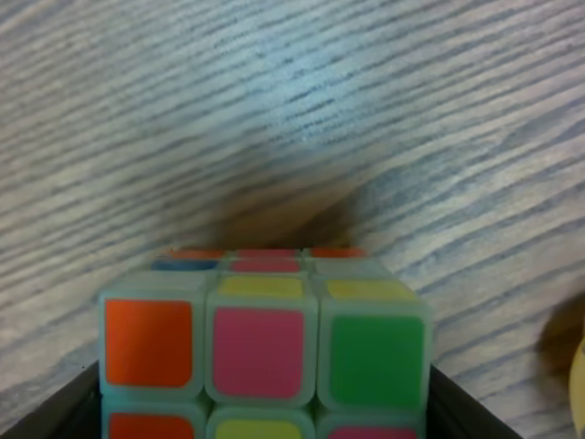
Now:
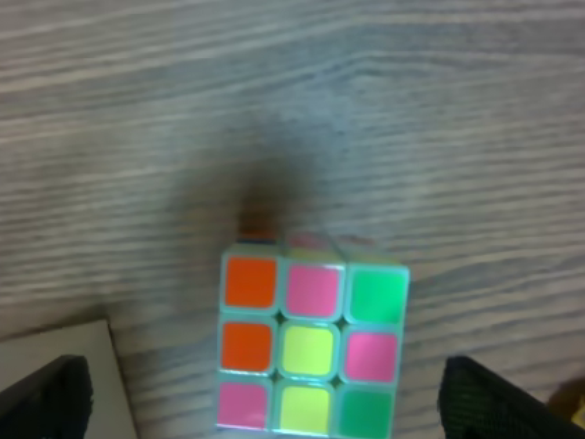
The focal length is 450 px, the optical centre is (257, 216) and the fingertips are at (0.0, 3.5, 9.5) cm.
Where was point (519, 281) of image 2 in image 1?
[452, 182]
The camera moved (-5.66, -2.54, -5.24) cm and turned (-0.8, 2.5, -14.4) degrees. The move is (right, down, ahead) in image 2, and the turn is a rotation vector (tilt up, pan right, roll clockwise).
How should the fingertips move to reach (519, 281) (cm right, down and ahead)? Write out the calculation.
In image 1: (452, 182)
Lens distortion: small
Without the rotation = (452, 182) rotated by (0.8, -2.5, 14.4) degrees = (432, 223)
Parallax in x = 432 - 519 = -87 px
Pixels from centre = 432 - 257 = 175 px
Depth = (focal length × move right - pixels from centre × move ahead) / parallax = (450 × (-5.66) - 175 × (-5.24)) / (-87) = (-2547 - (-917)) / (-87) = -1630 / (-87) = 18.7 cm
Right of the camera = (x - centre x) × depth / focal length = (519 - 257) × 18.7 / 450 = 10.9 cm
Down from the camera = (y - centre y) × depth / focal length = (281 - 216) × 18.7 / 450 = 2.7 cm
Offset = (right, down, depth) - fingertips = (10.9, 2.7, 18.7) - (0.0, 3.5, 9.5) = (10.9, -0.8, 9.2) cm
If I closed now, would that point be between the fingertips? no
